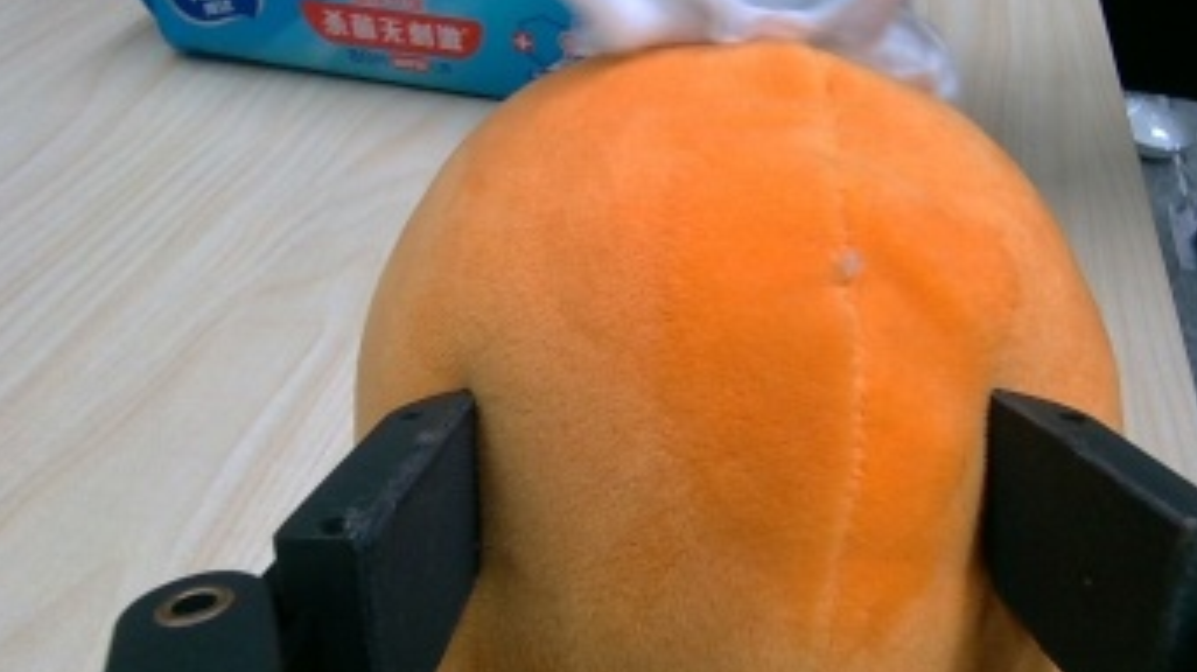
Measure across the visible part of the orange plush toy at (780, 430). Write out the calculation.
Actual size ≈ 8.1 cm
Endpoints: (483, 508), (1106, 345)
Size in the image = √((1106 - 483)² + (508 - 345)²) = 644 px
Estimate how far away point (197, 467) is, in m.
0.172
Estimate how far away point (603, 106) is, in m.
0.094
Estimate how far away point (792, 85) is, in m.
0.093
